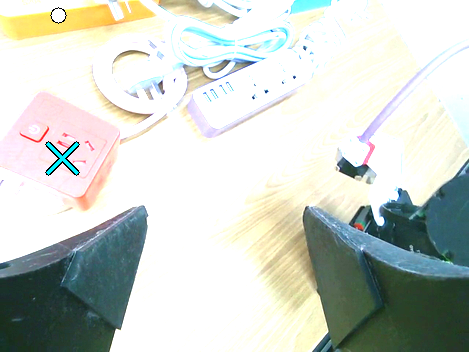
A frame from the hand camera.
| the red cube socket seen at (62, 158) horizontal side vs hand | left |
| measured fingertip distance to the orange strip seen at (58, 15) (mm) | 268 |
